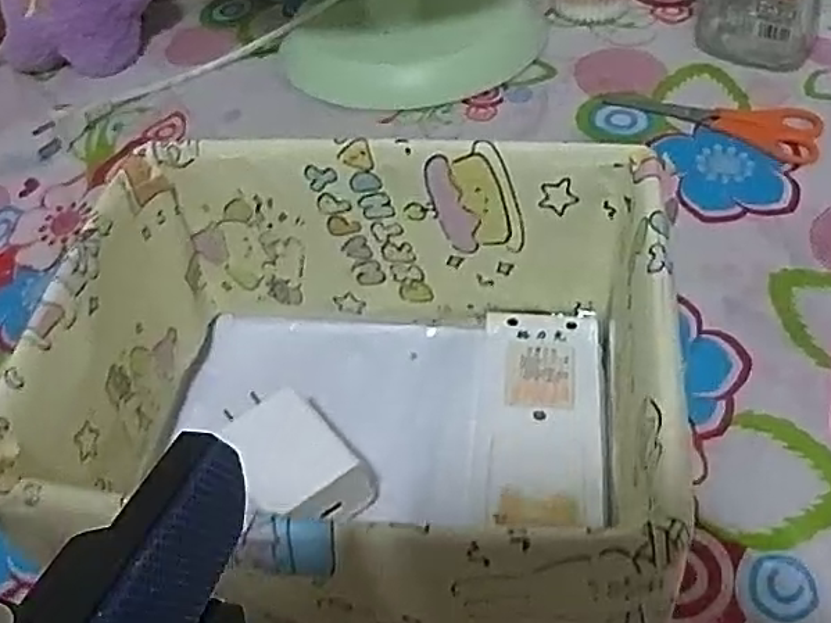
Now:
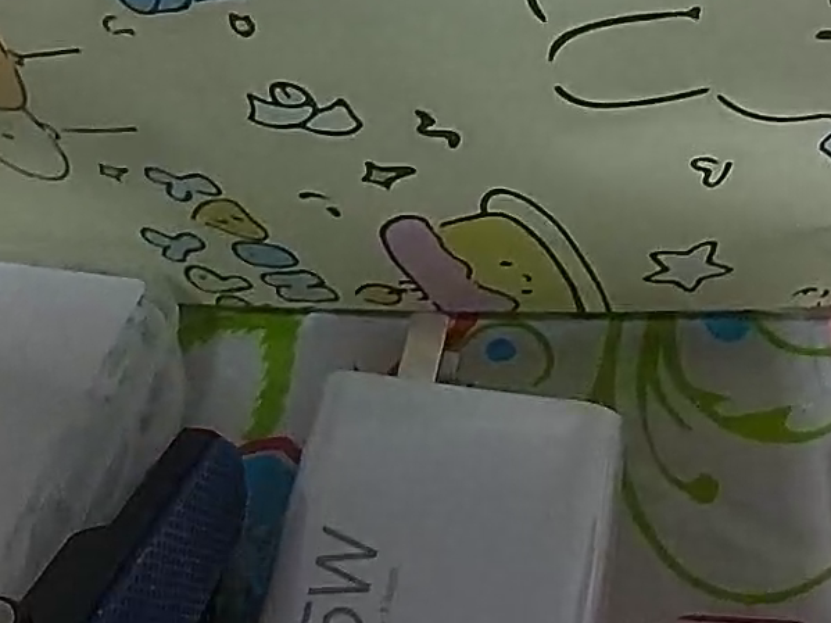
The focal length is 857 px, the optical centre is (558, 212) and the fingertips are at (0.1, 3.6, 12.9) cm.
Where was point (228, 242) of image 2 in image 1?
out of view
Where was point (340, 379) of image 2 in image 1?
out of view
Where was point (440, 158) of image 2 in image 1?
out of view
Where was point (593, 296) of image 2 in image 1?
out of view
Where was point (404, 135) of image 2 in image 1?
[395, 620]
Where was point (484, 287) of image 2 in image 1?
out of view
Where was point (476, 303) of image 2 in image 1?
out of view
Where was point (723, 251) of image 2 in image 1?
out of view
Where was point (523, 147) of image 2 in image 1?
out of view
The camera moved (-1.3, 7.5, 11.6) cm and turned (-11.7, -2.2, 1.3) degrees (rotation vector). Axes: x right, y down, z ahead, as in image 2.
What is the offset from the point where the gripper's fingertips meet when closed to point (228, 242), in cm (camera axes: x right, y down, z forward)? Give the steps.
Same point in image 1: out of view, so can't triangulate
Depth by eye ≈ 13.4 cm
Right of the camera ≈ -5.4 cm
Down from the camera ≈ 0.5 cm
Offset = (right, down, depth) - fingertips = (-5.4, 0.5, 13.4) - (0.1, 3.6, 12.9) = (-5.5, -3.1, 0.5) cm
Between the fingers? no
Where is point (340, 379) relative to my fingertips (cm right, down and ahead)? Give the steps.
Same point in image 1: out of view, so can't triangulate
Depth by eye ≈ 12.4 cm
Right of the camera ≈ -3.3 cm
Down from the camera ≈ 2.5 cm
Offset = (right, down, depth) - fingertips = (-3.3, 2.5, 12.4) - (0.1, 3.6, 12.9) = (-3.4, -1.1, -0.5) cm
Between the fingers? maybe
